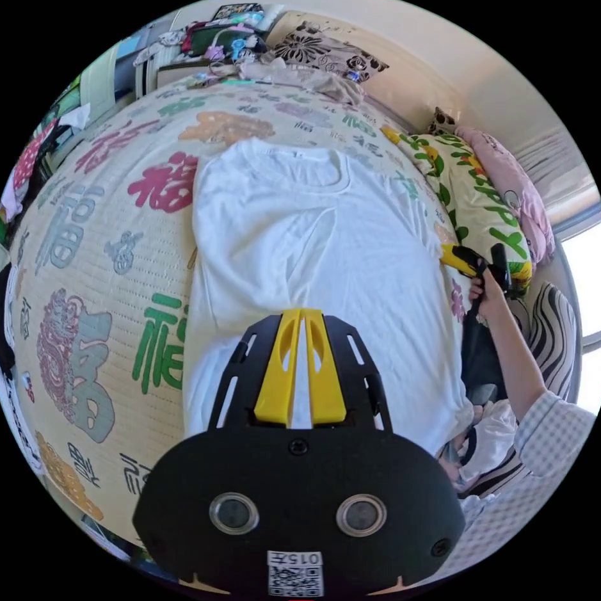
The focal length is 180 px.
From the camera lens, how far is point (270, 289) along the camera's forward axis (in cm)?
20.4

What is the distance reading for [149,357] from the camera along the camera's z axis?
146 millimetres

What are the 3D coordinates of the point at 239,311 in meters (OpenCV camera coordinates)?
(-0.067, 0.012, 0.188)

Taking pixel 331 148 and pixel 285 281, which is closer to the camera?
pixel 285 281

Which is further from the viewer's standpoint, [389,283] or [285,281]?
[389,283]

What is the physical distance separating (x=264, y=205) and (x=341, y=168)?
22.6 cm

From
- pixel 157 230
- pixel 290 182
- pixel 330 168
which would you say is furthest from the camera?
pixel 330 168

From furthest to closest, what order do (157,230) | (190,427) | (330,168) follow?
(330,168) > (157,230) > (190,427)

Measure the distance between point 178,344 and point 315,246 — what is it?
208 millimetres

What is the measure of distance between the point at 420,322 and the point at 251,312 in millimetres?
294

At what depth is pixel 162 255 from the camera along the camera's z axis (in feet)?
0.570

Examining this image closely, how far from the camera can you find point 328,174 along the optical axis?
297 millimetres

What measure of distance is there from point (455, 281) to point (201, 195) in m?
0.639

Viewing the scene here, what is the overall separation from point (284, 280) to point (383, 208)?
11.32 inches

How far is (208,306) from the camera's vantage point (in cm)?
17.9

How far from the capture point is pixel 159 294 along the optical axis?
16.4 cm

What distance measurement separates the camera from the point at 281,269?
0.215 meters

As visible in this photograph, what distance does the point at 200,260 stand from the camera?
188 mm

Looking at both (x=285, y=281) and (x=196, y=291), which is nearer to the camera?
(x=196, y=291)

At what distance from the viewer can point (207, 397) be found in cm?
16.0

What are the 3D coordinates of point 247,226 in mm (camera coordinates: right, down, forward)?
(-69, -96, 216)

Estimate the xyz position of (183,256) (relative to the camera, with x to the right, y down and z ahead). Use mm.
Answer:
(-138, -52, 182)

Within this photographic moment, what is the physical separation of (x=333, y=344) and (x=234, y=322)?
5.03 inches
